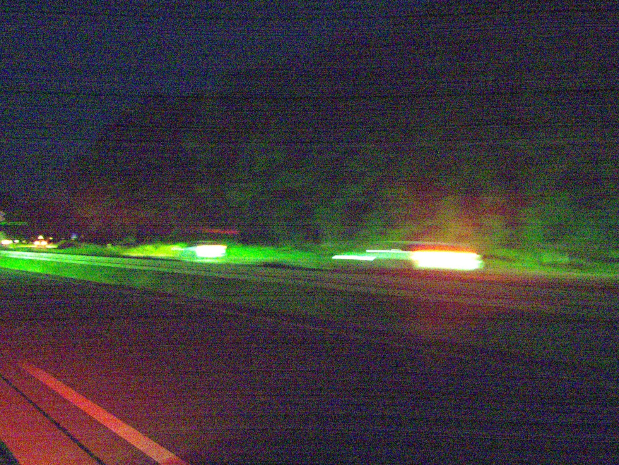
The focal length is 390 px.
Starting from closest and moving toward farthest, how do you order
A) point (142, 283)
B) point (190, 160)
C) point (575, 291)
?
point (575, 291) → point (142, 283) → point (190, 160)

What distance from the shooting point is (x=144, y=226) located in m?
50.6

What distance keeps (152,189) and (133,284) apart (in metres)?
36.6

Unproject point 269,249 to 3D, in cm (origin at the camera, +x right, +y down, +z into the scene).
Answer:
(-355, 145, 3407)

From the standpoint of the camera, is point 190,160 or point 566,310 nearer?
point 566,310

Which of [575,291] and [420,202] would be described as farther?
[420,202]

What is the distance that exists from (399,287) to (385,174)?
19.6 metres

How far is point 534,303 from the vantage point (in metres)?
5.21

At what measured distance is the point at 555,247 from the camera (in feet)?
71.8

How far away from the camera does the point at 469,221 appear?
2641cm

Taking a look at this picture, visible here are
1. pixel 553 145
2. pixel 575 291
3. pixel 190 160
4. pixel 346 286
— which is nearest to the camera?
pixel 575 291

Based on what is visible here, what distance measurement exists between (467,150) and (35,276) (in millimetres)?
24338

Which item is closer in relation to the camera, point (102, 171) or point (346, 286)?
point (346, 286)

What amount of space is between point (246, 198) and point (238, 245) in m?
6.63

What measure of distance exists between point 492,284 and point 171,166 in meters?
41.5

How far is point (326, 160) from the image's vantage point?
2765cm

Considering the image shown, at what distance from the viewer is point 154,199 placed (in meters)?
42.4

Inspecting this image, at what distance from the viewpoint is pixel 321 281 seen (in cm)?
723

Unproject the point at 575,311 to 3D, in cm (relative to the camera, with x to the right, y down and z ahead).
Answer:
(323, 93, 496)

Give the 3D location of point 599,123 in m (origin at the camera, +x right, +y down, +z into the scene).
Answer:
(11.88, -4.37, 16.82)

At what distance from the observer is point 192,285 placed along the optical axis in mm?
9591

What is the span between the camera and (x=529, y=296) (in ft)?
17.4

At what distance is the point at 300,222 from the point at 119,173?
26819mm
